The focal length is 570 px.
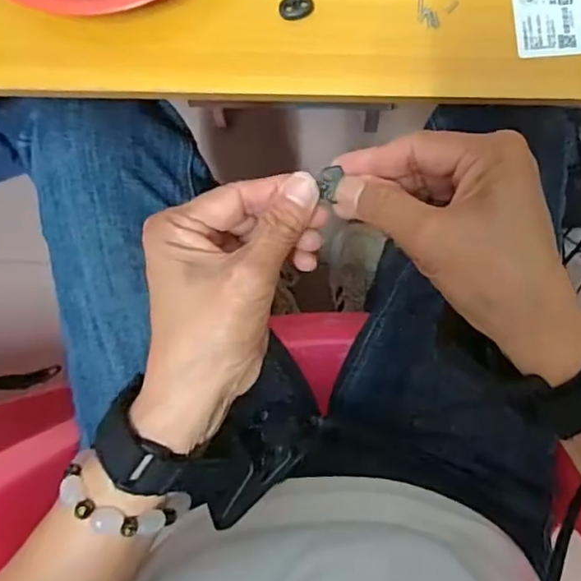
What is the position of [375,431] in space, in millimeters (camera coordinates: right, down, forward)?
(69, 101, 434)

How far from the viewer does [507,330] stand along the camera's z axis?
221 millimetres

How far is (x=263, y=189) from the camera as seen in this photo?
0.898 ft

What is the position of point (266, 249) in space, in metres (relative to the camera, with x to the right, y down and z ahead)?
(-0.008, -0.021, 0.258)

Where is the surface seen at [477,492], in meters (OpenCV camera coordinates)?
(0.142, 0.145, 0.418)

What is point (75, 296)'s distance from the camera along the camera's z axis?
45.3 cm

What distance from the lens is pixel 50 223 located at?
45.1 centimetres

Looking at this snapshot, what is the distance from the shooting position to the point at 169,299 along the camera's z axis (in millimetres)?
266

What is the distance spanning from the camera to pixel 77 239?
1.446 ft

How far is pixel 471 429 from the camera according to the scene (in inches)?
16.69

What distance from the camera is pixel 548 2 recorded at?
0.330 metres

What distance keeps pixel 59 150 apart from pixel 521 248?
1.142ft

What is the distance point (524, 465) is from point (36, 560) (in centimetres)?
30.8

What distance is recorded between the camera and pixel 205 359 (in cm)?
25.9

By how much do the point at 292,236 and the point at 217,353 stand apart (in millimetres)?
63
